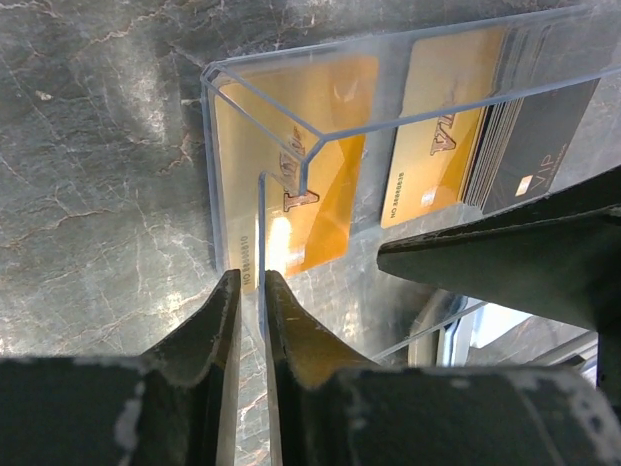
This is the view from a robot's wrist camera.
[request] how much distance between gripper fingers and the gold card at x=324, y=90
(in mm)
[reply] 75 mm.
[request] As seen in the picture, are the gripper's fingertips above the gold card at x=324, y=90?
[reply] No.
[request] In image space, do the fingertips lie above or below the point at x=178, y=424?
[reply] Above.
